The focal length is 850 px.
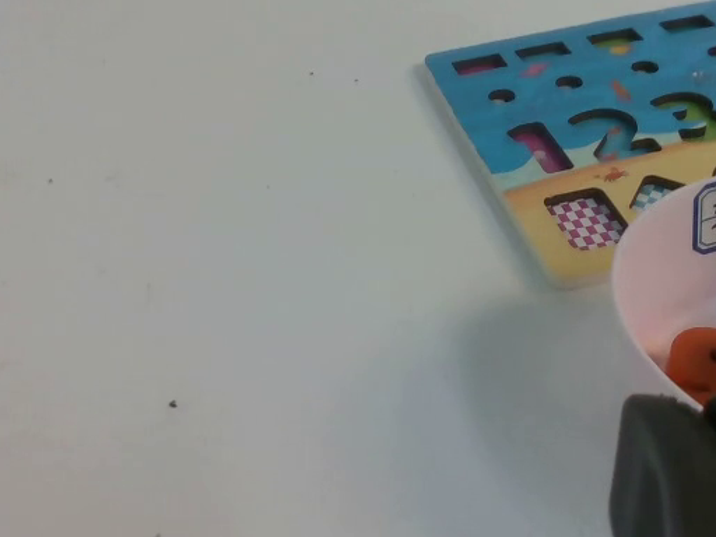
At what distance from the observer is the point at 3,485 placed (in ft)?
0.863

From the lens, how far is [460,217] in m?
0.346

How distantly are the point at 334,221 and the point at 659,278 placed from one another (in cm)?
13.2

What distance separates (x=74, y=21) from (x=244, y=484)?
375 mm

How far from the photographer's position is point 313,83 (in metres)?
0.442

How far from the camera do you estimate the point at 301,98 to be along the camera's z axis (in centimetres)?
43.0

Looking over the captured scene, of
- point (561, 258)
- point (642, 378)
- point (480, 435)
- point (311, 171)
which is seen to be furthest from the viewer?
point (311, 171)

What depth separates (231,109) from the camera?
0.428 m

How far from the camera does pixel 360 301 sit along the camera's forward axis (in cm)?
31.3

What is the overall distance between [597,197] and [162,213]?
0.595 feet

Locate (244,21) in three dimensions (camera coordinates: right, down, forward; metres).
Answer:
(-0.067, -0.146, 0.507)

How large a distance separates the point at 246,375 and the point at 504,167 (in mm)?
147

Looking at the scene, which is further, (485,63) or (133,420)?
(485,63)

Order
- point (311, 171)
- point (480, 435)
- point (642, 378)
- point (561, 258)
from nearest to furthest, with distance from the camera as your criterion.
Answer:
point (642, 378) → point (480, 435) → point (561, 258) → point (311, 171)

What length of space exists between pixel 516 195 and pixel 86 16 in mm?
323

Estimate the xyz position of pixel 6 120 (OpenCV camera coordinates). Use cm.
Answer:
(-17.9, -7.5, 44.0)

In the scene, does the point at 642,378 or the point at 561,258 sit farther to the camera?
the point at 561,258

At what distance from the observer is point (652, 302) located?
0.914ft

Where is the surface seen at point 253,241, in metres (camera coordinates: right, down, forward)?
(-0.042, -0.011, 0.345)

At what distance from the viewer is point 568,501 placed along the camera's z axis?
244mm

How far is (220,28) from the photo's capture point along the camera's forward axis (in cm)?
50.3

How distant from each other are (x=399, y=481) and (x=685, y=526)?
18.0 cm
